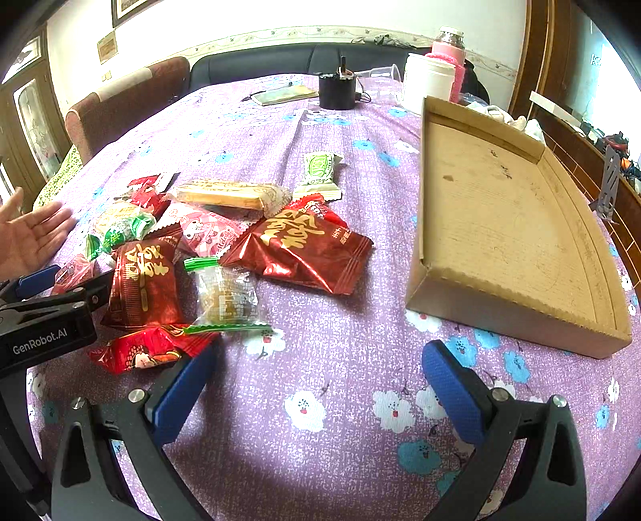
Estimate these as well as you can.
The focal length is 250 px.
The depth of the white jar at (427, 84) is 28 centimetres.
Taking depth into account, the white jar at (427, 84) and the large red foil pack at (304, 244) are 36 centimetres apart.
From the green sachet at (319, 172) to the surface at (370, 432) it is 17 centimetres.
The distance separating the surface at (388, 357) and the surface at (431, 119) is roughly 32 centimetres.
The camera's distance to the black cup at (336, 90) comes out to 29 centimetres.
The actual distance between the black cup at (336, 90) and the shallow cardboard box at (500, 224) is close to 29 centimetres.
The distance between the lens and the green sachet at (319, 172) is 17 centimetres.
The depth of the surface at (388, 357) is 11 centimetres.
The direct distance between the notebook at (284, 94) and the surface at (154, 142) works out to 24 centimetres.
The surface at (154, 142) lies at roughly 28 centimetres from the camera.
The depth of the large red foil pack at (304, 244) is 12 centimetres.
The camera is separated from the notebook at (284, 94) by 36 centimetres.
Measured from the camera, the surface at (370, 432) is 9 centimetres away.
